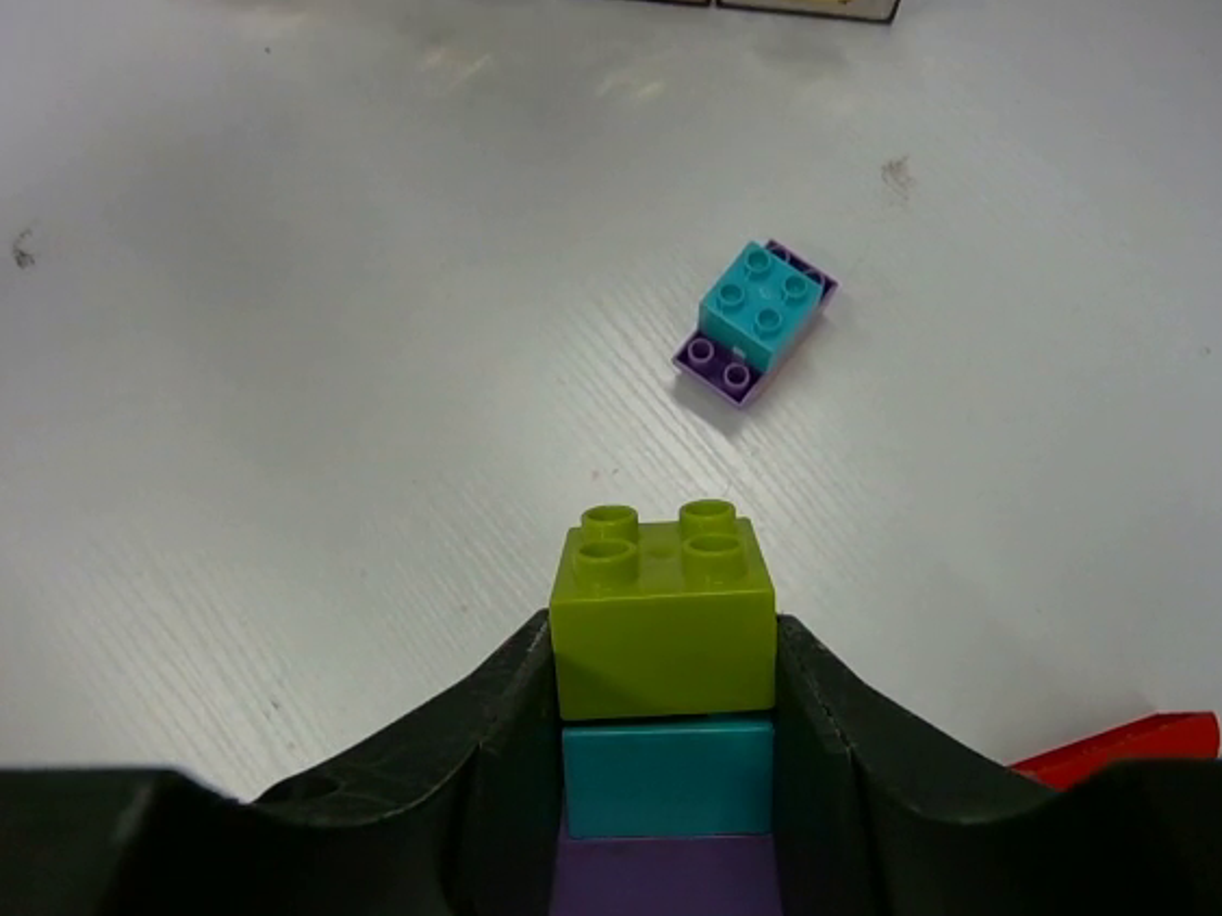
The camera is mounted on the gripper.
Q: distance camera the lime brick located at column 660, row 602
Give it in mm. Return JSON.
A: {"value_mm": 119}
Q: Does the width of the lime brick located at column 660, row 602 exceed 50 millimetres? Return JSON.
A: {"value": false}
